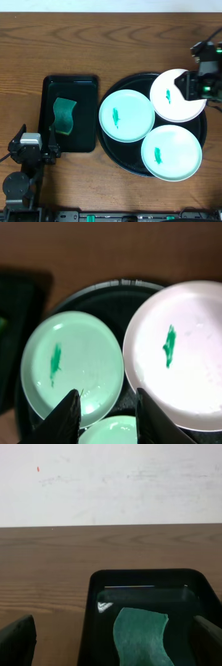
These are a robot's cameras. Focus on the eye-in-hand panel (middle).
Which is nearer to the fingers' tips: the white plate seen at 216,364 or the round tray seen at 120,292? white plate
